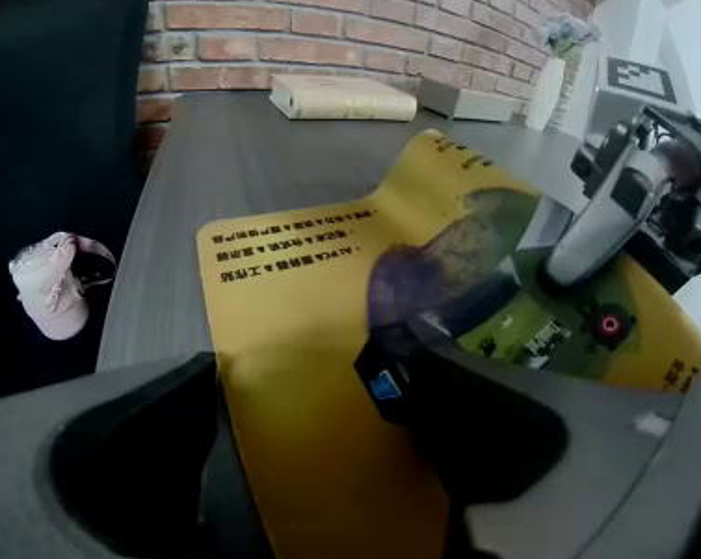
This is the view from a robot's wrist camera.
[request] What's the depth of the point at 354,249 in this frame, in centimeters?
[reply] 17.7 cm
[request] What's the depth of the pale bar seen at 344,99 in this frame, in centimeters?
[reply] 36.5 cm
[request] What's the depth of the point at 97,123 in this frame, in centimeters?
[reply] 28.5 cm
